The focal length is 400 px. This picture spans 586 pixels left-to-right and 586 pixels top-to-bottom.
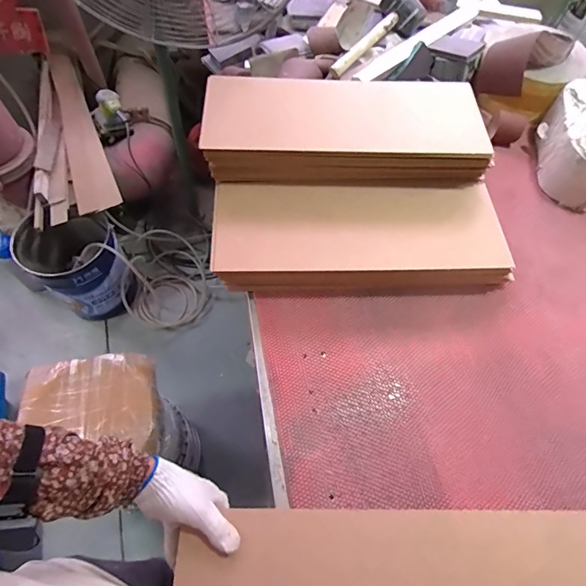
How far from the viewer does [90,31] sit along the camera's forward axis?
1.730 m

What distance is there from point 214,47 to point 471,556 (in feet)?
3.942

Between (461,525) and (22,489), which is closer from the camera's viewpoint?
(22,489)

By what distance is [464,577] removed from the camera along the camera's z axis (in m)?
0.478

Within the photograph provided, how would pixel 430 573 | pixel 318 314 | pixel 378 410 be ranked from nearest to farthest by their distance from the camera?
1. pixel 430 573
2. pixel 378 410
3. pixel 318 314

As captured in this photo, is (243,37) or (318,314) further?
(243,37)

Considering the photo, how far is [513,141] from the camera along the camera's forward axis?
928 mm

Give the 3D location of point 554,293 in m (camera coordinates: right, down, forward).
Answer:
(0.504, 0.001, 0.761)

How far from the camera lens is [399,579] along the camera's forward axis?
0.482 m

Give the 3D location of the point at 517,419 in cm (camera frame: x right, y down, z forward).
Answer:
(37.8, 21.3, 66.5)

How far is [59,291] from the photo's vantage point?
1275 mm

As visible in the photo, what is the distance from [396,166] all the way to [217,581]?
0.708m

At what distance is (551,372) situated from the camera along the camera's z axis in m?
0.692

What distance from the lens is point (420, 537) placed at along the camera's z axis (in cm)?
50.5

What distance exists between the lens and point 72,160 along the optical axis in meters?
1.297

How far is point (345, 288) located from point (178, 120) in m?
1.022

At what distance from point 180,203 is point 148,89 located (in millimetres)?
544

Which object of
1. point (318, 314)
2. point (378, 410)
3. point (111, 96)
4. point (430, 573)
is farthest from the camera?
point (111, 96)

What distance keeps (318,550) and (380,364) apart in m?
0.303

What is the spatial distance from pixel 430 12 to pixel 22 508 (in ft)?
4.317

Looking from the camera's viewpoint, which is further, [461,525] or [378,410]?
[378,410]

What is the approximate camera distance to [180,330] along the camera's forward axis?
1468mm

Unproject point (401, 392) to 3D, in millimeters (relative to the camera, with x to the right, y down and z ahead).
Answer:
(185, 168, 672)
